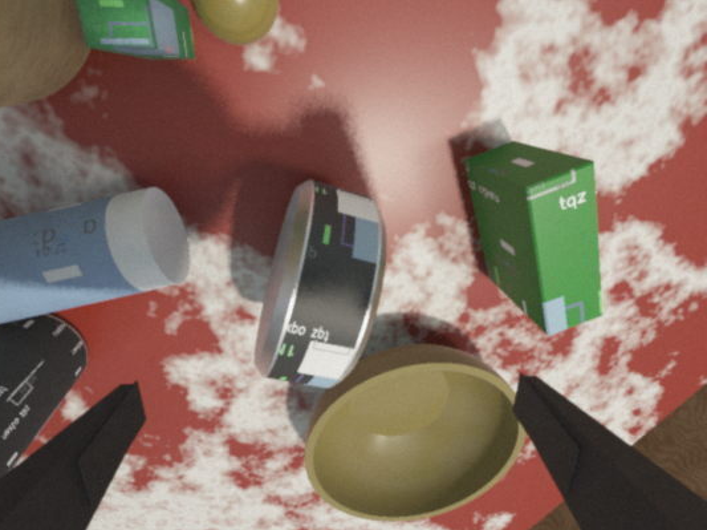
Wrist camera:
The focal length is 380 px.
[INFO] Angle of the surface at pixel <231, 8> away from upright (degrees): 66°
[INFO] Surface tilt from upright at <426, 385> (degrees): 90°
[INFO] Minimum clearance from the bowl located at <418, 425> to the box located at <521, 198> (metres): 0.036 metres
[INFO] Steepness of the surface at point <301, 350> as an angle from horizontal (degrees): 6°
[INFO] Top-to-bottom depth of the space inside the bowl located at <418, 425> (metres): 0.041 metres
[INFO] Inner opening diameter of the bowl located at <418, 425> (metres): 0.123 metres
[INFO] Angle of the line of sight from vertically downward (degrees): 27°
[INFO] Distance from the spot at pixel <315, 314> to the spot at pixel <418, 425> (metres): 0.188 metres
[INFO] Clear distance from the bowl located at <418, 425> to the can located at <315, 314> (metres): 0.024 metres
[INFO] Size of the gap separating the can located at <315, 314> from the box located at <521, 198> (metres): 0.053 metres
